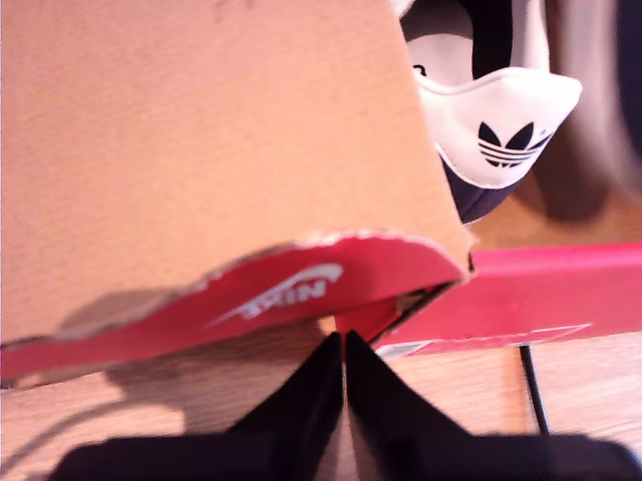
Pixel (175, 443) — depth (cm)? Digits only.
5.8
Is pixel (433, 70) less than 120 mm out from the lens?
no
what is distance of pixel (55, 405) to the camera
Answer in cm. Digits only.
16.9
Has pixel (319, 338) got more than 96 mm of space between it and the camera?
yes
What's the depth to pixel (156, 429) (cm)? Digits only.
17.4
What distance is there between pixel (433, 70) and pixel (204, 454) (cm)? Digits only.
20.8
